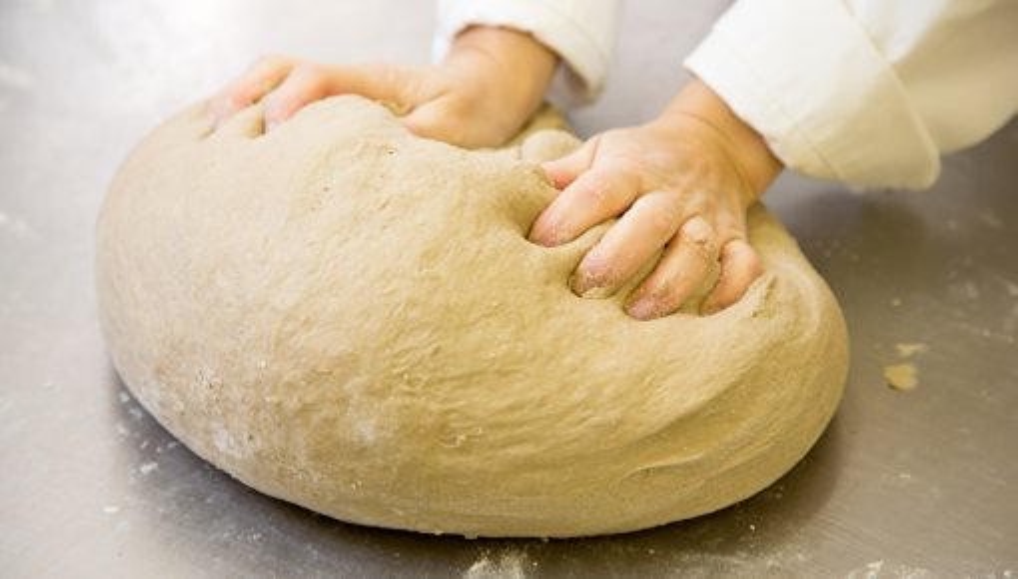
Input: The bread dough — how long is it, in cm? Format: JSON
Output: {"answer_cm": 48.0}
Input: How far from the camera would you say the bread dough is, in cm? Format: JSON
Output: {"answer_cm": 112.5}
